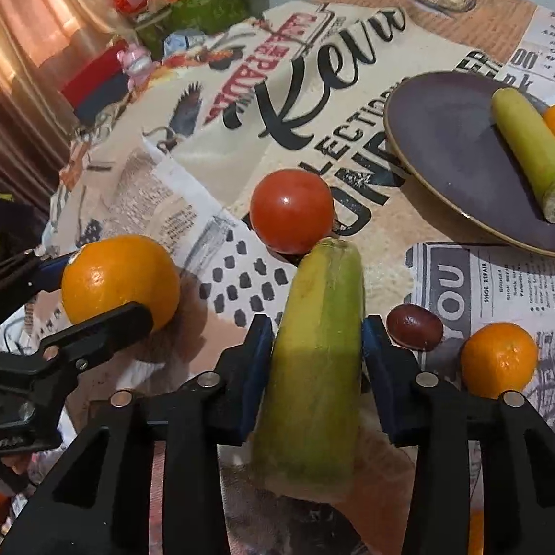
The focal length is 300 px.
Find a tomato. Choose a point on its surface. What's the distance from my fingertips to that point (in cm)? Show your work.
Where the fingertips would meet: at (316, 334), depth ≈ 12.9 cm
Tomato: at (292, 203), depth ≈ 14.6 cm
Ahead = object depth - fingertip depth = 14.6 - 12.9 = 1.7 cm
Right of the fingertips ≈ -1.2 cm
Down from the fingertips ≈ -6.1 cm
Distance = sqrt(ahead^2 + right^2 + down^2) = sqrt(1.7^2 + (-1.2)^2 + (-6.1)^2) = 6.4 cm
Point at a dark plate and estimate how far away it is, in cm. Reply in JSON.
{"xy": [438, 121], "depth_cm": 19.5}
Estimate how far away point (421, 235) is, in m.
0.16
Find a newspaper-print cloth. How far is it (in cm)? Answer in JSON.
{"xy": [294, 87], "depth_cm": 24.1}
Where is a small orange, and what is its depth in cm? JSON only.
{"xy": [111, 273], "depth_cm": 10.6}
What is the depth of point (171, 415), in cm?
6.1
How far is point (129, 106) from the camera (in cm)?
29.6
